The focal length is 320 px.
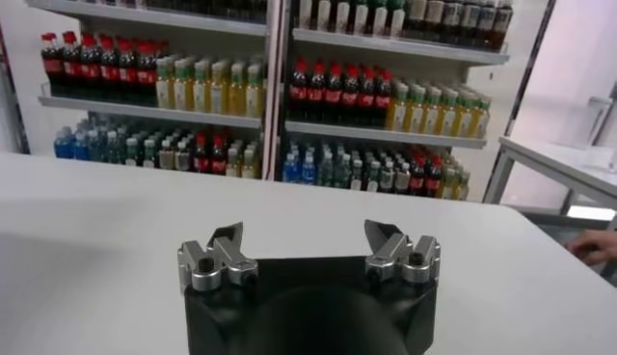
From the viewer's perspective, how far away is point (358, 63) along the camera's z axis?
1537mm

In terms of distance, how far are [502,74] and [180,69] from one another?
1.320 metres

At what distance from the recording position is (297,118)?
1.332 meters

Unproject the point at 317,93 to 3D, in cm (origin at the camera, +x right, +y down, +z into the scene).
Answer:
(2.2, -36.0, 130.7)

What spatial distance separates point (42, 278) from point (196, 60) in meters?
1.254

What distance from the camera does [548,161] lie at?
99.2 centimetres

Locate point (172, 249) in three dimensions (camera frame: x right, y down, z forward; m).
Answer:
(-0.160, 0.078, 0.364)

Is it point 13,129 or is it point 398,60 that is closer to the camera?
point 398,60

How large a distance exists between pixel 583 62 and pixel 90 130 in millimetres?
2656

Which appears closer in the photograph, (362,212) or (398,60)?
(362,212)

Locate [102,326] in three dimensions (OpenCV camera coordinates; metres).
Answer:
(-0.173, 0.120, 0.261)

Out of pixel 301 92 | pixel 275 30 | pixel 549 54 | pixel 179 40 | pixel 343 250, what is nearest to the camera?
pixel 343 250

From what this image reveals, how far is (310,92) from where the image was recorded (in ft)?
4.276

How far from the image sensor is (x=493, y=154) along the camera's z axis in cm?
137.9

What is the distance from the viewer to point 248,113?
4.333ft

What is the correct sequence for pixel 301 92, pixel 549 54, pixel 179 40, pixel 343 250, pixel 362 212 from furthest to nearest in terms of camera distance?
pixel 549 54 > pixel 179 40 > pixel 301 92 > pixel 362 212 > pixel 343 250

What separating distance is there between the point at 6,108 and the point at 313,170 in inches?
75.92

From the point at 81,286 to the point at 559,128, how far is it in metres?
2.505

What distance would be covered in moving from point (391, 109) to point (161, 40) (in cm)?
110.1

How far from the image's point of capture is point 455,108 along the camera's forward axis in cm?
133.2

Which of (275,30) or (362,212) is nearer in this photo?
(362,212)

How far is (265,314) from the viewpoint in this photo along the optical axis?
0.455 feet

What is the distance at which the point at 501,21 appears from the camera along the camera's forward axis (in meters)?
1.242
